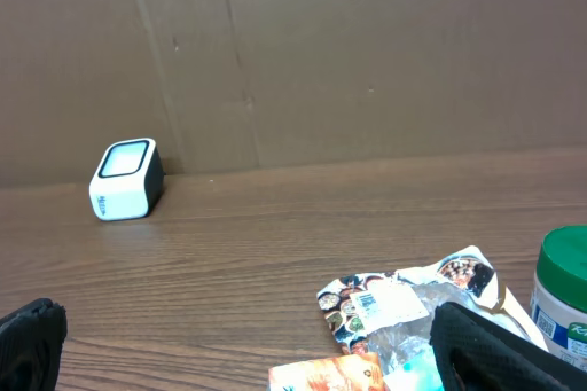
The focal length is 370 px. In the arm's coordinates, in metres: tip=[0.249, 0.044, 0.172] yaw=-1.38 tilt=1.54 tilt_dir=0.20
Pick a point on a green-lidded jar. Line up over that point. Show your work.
Green-lidded jar: at (578, 295)
Going straight down, the gripper lands: below the image
Error right in the image ≈ 0.175 m
Error up in the image ≈ 0.099 m
Image right, in the arm's axes = (cos(yaw), sin(yaw)) = (cos(-1.38), sin(-1.38)) = (0.190, -0.982)
Image up, in the arm's axes = (-sin(yaw), cos(yaw)) = (0.982, 0.190)
Move = error right · image right + error up · image up = 0.175 · (0.190, -0.982) + 0.099 · (0.982, 0.190) = (0.130, -0.153) m
New position = tip + move = (0.249, 0.044) + (0.130, -0.153) = (0.379, -0.109) m
Length of the move = √(0.130² + (-0.153)²) = 0.201 m
Already lined up (within 0.02 m)? 0.201 ≥ 0.02, so no
